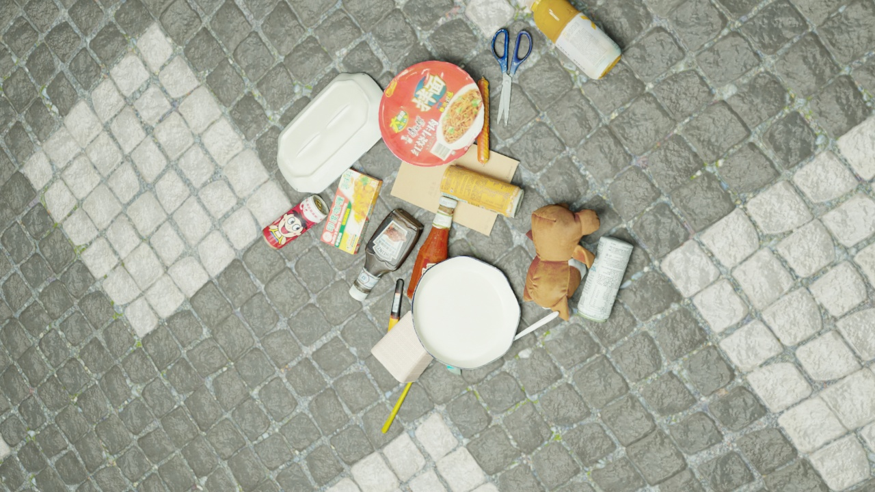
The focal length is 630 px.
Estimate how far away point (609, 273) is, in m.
1.078
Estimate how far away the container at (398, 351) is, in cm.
119.1
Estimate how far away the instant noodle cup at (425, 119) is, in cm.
114.2
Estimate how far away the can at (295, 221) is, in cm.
125.4
